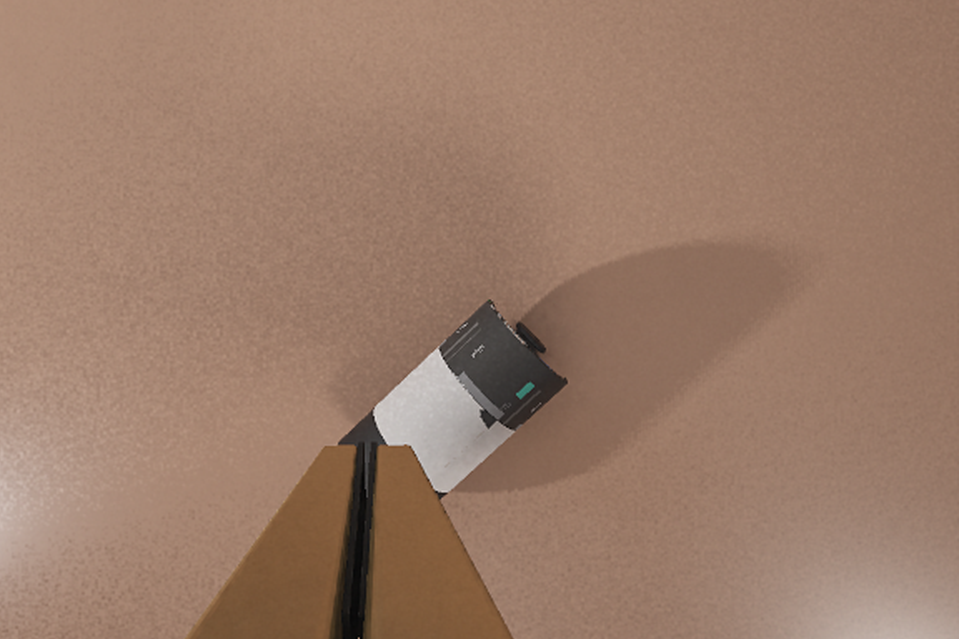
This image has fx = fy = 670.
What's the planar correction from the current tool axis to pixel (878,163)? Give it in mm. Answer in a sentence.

The offset is 112 mm to the right and 37 mm up.

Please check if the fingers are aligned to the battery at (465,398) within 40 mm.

Yes.

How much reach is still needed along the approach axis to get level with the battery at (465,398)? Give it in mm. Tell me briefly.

Something like 35 mm.

